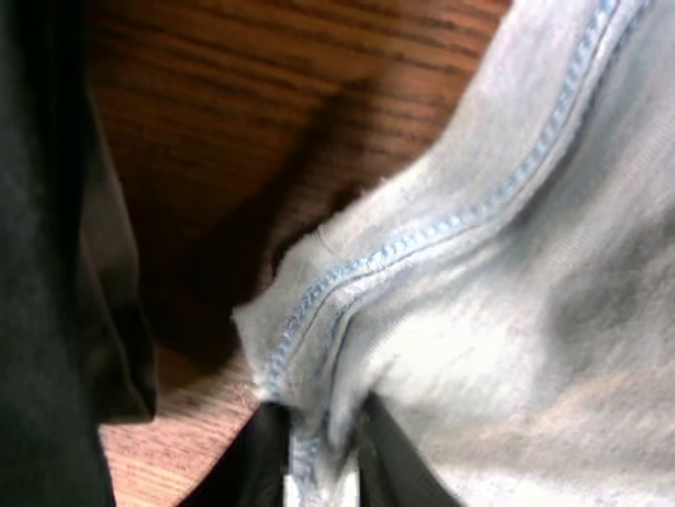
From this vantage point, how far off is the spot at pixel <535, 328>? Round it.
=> 8 cm
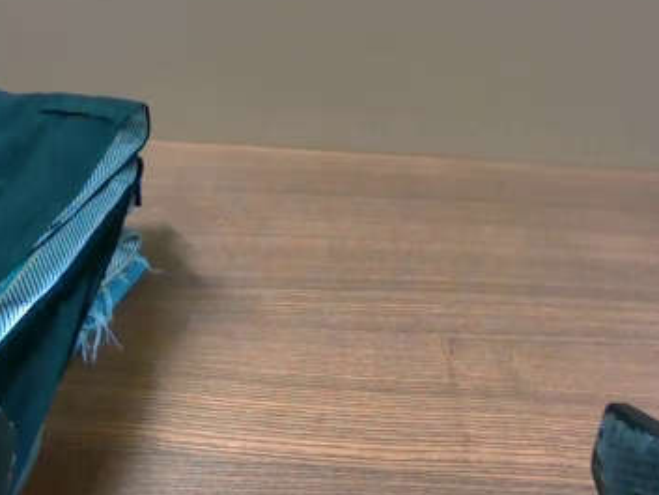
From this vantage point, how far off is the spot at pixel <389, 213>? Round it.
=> 52 cm
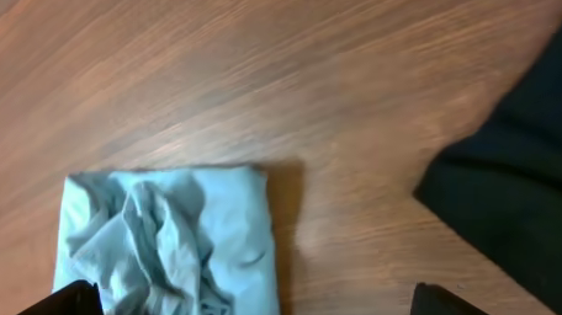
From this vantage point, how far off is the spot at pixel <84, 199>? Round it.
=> 33 cm
